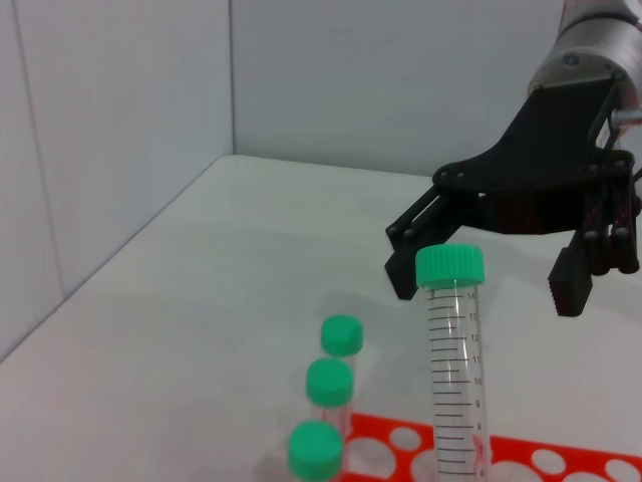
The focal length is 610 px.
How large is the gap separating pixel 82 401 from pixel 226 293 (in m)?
0.152

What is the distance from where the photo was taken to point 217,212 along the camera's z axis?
65.3cm

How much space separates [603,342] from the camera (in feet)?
1.598

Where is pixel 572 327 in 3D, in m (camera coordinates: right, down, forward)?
(0.210, 0.069, 0.503)

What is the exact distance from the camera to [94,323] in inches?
18.75

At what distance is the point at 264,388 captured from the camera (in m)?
0.423

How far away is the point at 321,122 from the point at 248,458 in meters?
0.495

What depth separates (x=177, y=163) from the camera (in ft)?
2.176

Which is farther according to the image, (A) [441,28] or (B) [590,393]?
(A) [441,28]

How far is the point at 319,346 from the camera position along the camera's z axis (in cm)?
46.6

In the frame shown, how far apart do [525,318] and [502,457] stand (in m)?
0.218

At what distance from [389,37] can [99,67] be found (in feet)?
1.145

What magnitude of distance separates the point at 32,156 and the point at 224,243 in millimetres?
205

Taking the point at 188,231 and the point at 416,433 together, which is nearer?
the point at 416,433

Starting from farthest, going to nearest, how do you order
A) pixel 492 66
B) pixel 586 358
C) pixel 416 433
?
pixel 492 66 > pixel 586 358 > pixel 416 433

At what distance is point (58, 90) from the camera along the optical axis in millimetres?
449

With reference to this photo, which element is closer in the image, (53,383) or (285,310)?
(53,383)

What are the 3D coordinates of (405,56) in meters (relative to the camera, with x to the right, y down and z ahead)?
(0.106, -0.217, 0.714)

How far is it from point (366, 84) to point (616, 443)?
48.8cm

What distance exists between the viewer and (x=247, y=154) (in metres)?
0.819

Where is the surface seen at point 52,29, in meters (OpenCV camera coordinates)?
(-0.182, -0.149, 0.429)

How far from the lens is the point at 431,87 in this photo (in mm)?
725

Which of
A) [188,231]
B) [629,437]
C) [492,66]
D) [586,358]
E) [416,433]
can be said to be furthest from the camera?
[492,66]
